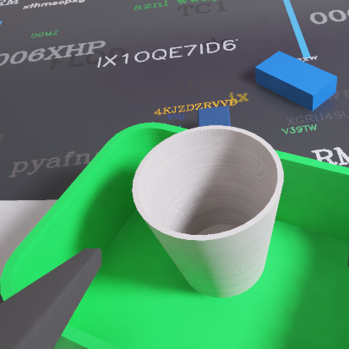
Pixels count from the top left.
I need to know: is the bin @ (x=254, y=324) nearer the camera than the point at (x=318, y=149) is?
Yes
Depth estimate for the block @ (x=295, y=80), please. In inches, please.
15.5 inches
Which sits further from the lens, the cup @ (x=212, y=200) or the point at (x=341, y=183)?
The cup @ (x=212, y=200)
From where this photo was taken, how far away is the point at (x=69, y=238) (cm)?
28.4 centimeters
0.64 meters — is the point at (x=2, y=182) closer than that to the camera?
Yes
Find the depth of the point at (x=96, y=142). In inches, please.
16.3 inches
